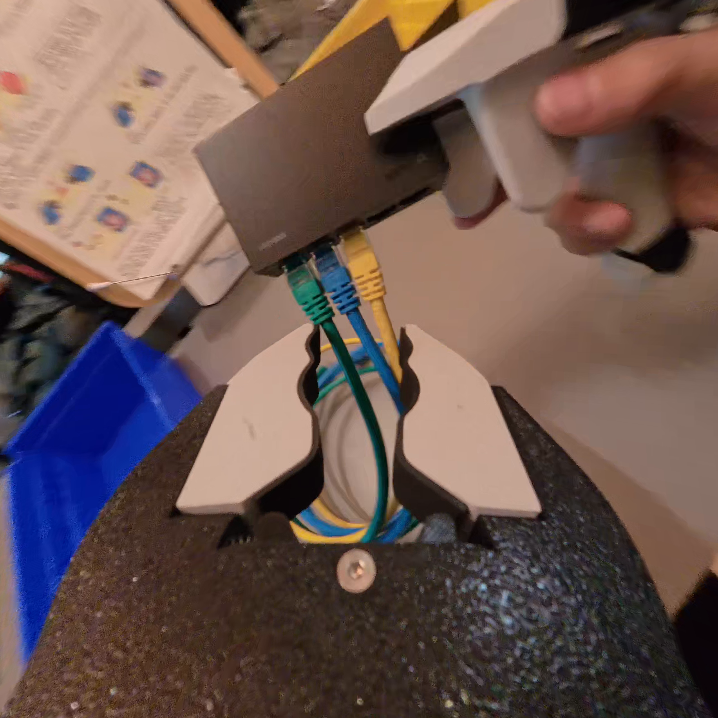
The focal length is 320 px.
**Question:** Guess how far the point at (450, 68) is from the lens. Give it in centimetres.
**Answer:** about 8.9 centimetres

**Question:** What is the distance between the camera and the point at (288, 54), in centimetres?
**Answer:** about 250.6 centimetres

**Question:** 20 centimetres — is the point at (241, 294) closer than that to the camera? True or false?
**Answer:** false

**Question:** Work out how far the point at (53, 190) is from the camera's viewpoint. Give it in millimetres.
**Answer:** about 334 millimetres

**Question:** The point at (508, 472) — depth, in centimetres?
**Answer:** about 6.9 centimetres

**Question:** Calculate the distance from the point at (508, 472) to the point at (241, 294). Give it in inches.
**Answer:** about 19.1 inches

